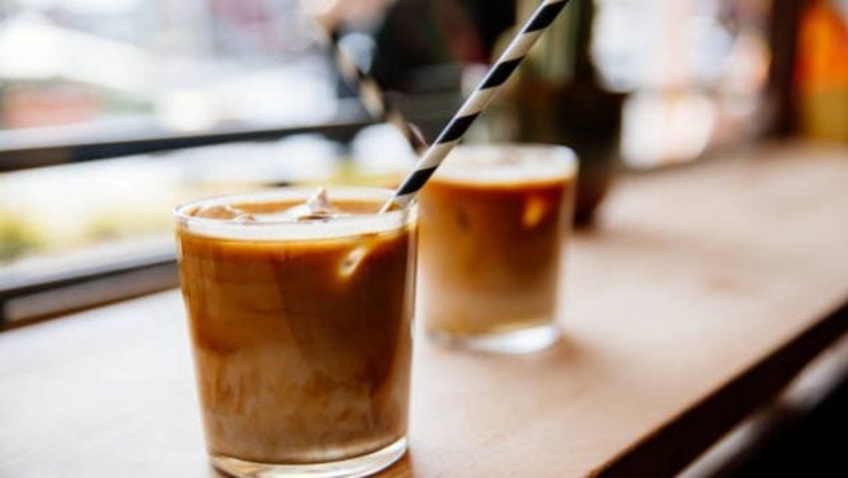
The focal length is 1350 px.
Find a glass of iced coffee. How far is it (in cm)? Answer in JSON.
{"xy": [496, 246], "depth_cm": 66.2}
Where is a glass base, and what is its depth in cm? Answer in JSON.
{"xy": [502, 339], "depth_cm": 67.2}
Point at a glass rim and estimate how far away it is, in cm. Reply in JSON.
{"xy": [493, 151], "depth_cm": 71.6}
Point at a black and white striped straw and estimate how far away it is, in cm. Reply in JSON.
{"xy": [370, 91], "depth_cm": 65.8}
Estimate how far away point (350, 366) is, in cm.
52.4
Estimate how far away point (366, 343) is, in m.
0.526
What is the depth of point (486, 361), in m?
0.657
